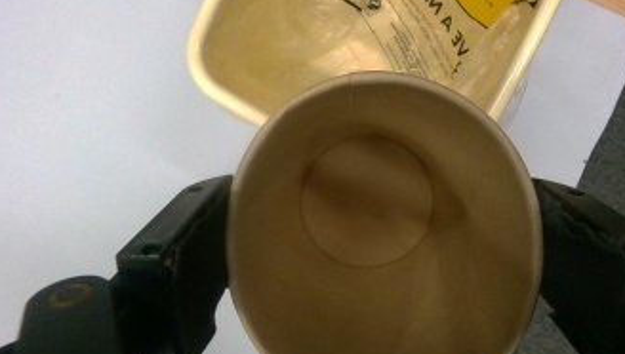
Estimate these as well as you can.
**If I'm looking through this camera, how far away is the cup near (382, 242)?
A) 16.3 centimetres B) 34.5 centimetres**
A

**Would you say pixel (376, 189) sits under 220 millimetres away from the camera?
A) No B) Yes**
B

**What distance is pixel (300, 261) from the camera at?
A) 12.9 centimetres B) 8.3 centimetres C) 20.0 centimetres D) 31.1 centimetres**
A

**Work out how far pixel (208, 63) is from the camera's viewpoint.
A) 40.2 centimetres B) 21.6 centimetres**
B

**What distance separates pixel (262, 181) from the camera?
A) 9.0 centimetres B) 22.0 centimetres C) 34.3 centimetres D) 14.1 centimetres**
A

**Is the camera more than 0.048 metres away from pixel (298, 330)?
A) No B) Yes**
B

